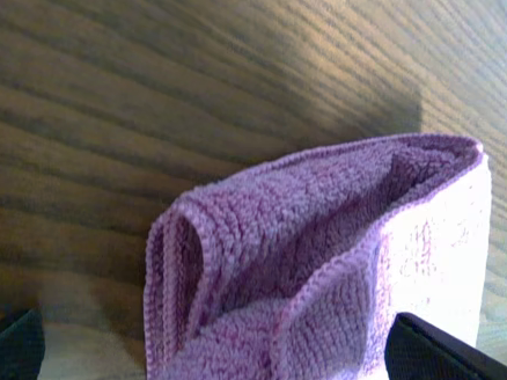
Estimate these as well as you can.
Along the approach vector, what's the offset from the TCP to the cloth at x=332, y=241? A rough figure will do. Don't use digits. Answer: twenty-seven millimetres
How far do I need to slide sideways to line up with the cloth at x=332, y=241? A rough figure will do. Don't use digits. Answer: right by thirty-eight millimetres
